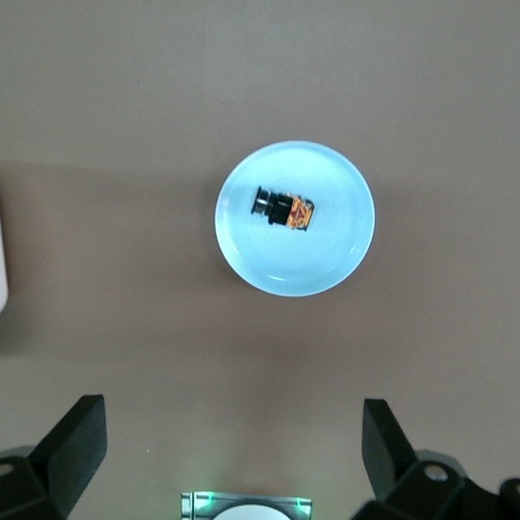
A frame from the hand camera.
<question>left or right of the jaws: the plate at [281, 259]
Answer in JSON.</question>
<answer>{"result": "right"}</answer>
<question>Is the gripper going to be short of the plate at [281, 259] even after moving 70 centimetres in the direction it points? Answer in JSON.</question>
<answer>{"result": false}</answer>
